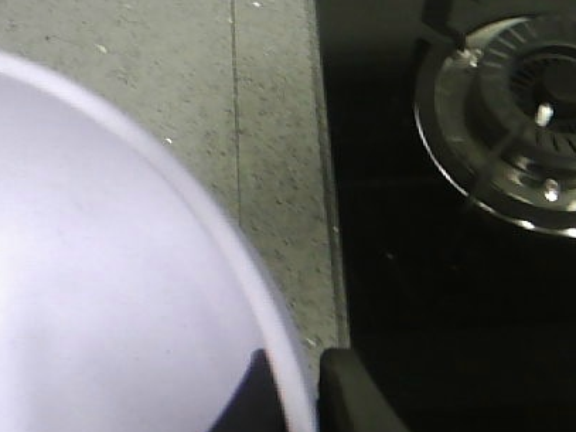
Measured from the camera, the point at [55, 153] is 6 in away.
Along the camera's viewing axis, the point at [307, 210] is 17 in out.
The camera is separated from the point at [320, 405] by 4 in.
The estimated distance from the point at [320, 405] to the point at [55, 153] is 3 in.
The actual distance between the point at [443, 51] and the point at [261, 371] is close to 16 in.
